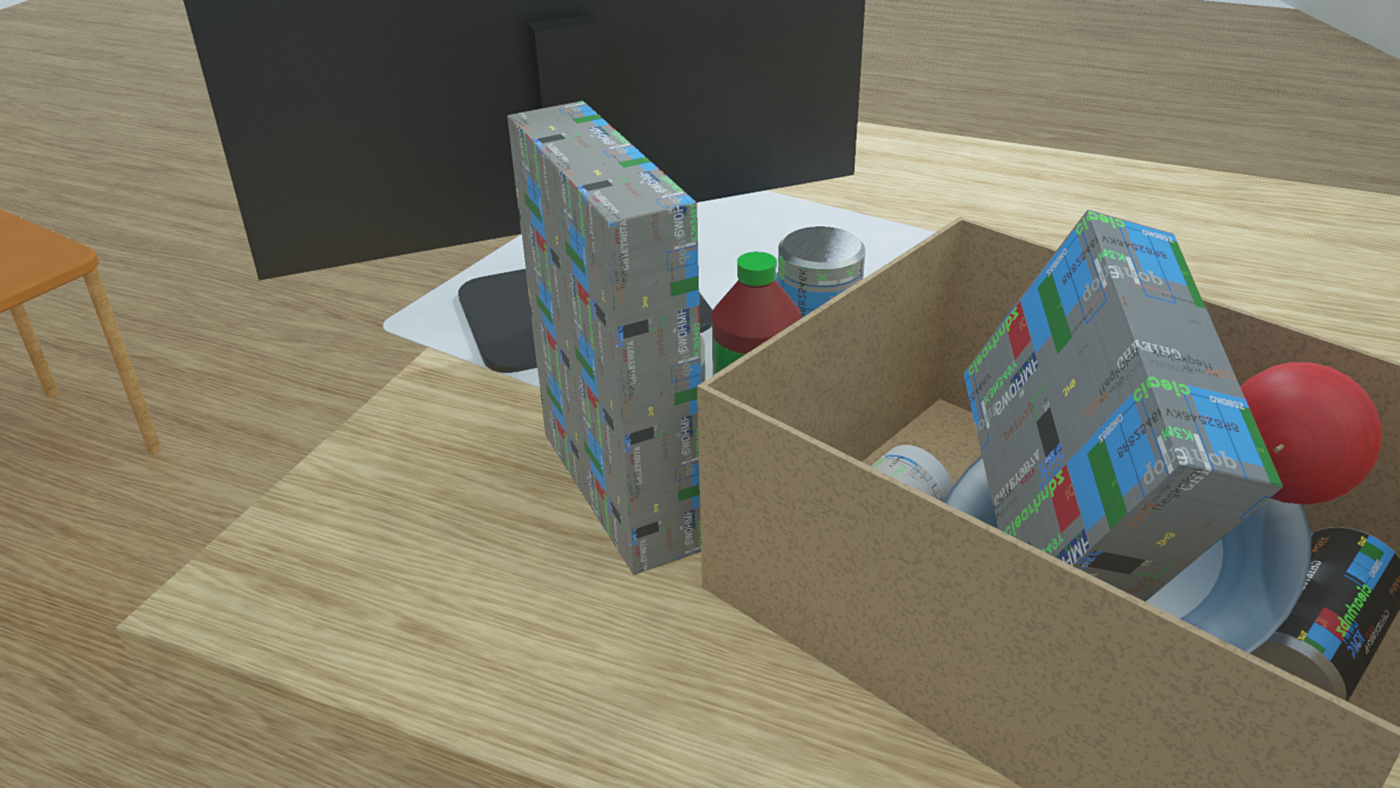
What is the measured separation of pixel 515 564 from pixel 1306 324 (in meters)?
0.756

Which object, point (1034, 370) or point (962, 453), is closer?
point (1034, 370)

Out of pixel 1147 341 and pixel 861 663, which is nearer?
pixel 1147 341

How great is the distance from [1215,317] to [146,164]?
3602mm

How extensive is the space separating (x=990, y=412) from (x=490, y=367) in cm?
46.3

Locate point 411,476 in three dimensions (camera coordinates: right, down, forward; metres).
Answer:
(-0.227, 0.065, 0.913)

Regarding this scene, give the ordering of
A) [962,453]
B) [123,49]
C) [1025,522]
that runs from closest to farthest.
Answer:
[1025,522] → [962,453] → [123,49]

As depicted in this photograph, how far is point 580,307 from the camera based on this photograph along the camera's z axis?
2.486 ft

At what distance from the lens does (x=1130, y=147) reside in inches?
142.18

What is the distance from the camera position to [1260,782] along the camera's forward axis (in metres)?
0.548

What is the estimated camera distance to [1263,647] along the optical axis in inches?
26.51

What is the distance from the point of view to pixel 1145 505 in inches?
23.52

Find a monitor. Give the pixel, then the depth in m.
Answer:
(438, 89), 0.950 m

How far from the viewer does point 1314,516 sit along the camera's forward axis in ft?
2.607

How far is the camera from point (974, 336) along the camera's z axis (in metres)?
0.925

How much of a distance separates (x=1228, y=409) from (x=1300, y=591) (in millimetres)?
129

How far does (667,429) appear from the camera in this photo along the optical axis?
29.90 inches

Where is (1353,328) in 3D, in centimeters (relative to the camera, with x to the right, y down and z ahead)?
(59.9, -6.0, 106.5)
